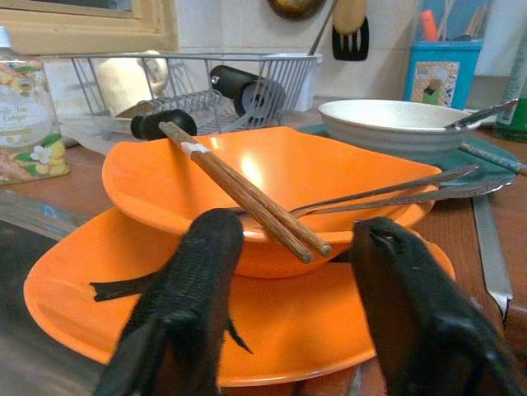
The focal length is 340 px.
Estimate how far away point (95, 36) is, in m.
0.53
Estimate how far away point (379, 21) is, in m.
0.66
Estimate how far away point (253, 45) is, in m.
0.80
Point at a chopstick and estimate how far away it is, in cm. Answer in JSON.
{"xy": [278, 222], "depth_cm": 12.5}
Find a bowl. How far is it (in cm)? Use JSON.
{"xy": [389, 132], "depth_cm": 29.5}
